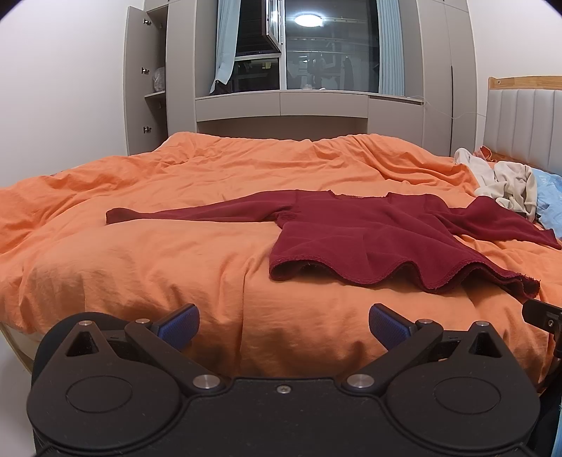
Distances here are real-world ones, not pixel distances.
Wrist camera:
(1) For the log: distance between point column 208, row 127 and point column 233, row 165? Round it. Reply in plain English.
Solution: I'd say 115 cm.
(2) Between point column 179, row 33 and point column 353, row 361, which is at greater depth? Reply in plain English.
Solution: point column 179, row 33
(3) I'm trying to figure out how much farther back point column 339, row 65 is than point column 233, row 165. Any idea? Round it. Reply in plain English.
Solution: Close to 124 cm.
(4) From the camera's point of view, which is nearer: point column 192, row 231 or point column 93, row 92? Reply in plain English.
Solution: Point column 192, row 231 is closer to the camera.
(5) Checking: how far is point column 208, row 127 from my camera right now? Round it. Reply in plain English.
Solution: It's about 202 cm away.
